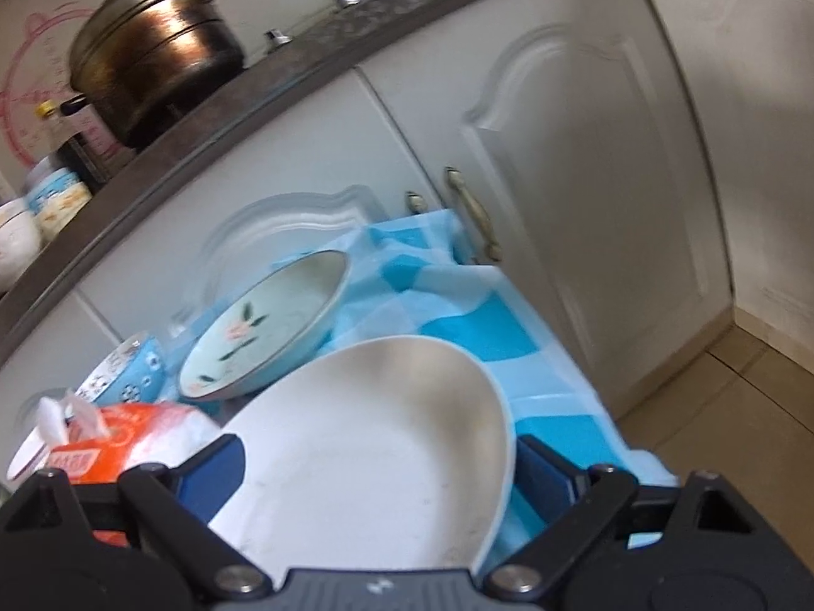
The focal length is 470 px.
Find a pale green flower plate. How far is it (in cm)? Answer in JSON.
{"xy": [262, 324], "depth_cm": 38.7}
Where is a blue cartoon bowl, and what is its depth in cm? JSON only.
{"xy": [130, 374], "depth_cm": 34.4}
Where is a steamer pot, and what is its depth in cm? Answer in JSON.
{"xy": [154, 60], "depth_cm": 48.3}
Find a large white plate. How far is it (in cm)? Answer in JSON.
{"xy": [376, 455], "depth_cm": 17.9}
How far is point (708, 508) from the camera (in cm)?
7.1
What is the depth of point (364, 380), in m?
0.199
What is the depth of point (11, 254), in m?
0.420
